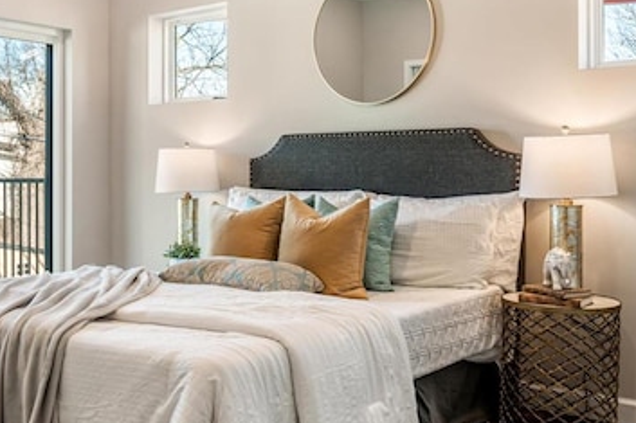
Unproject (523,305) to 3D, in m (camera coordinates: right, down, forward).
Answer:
(0.81, 0.37, 3.27)

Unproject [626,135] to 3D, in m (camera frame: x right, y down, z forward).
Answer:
(1.29, -0.32, 3.48)

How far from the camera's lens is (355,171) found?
163 inches

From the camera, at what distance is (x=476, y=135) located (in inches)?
149

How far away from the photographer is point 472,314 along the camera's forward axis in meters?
3.26

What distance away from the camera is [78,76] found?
5174 mm

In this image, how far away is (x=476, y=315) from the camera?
129 inches

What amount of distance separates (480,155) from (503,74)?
394mm

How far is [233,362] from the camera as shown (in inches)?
83.2

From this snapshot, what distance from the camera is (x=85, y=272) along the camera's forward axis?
10.5 ft

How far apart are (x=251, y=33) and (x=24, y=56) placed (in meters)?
1.54

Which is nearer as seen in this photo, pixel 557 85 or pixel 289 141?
pixel 557 85

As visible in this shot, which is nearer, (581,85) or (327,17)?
(581,85)

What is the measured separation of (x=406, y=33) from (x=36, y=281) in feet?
7.18

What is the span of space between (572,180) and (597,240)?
18.9 inches

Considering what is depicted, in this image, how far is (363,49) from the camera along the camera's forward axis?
166 inches

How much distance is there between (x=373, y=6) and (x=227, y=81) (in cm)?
108

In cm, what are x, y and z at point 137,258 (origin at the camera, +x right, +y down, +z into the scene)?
(-120, 31, 529)

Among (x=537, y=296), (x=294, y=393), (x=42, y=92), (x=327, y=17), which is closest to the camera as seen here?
(x=294, y=393)

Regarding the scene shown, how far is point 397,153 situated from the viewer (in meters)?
4.01

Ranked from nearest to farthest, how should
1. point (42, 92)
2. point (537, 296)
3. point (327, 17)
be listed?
point (537, 296), point (327, 17), point (42, 92)

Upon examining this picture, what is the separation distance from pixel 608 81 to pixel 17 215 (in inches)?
140

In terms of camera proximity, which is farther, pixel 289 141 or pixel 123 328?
pixel 289 141
